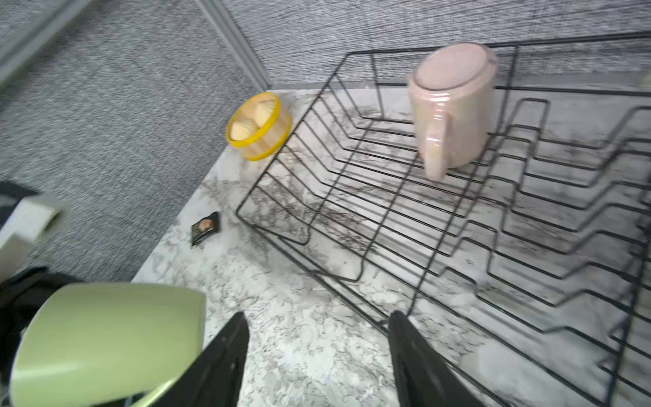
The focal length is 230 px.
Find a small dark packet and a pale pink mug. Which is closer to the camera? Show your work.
Small dark packet: pixel (205, 228), depth ≈ 52.9 cm
Pale pink mug: pixel (454, 112), depth ≈ 24.2 cm
Comparison: 24.2 < 52.9
Closer to the camera: pale pink mug
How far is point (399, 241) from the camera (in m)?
0.33
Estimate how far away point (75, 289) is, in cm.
16.1
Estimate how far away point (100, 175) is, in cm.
55.2
